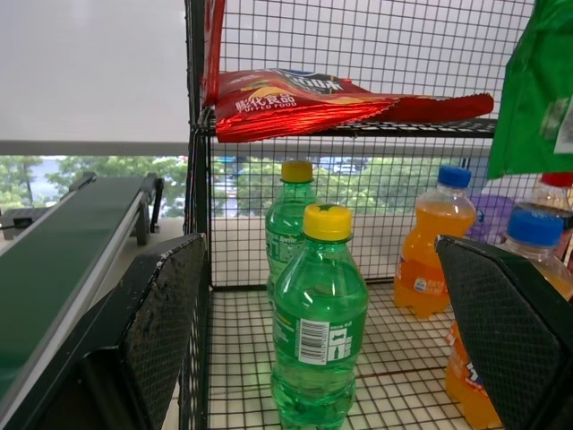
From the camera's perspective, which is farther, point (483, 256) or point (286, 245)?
point (286, 245)

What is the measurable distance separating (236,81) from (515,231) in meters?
0.20

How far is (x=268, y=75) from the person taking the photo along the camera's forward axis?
229 millimetres

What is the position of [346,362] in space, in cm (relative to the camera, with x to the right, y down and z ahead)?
(3.8, 9.4, 22.7)

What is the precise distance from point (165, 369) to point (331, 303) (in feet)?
0.50

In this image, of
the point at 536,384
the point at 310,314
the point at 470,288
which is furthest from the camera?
the point at 310,314

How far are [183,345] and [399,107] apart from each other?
152 millimetres

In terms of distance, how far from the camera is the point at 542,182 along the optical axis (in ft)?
1.25

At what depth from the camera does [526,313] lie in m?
0.06

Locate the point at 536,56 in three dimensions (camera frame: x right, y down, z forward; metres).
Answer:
(0.116, -0.075, 0.164)

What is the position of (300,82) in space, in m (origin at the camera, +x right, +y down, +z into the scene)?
(0.010, -0.098, 0.260)

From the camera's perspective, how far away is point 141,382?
0.06 metres

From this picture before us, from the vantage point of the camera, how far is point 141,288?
66 millimetres

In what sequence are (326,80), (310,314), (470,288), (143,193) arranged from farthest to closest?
(143,193)
(326,80)
(310,314)
(470,288)

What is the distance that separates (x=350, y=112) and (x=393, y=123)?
32mm

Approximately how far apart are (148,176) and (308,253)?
0.45 metres

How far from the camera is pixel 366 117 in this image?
0.17 metres

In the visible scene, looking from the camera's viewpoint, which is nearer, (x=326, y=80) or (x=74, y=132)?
(x=326, y=80)

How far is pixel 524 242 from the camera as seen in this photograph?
0.723 feet

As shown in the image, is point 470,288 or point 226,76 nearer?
point 470,288

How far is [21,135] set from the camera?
676mm

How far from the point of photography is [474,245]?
0.09m

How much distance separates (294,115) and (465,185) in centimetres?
23.6
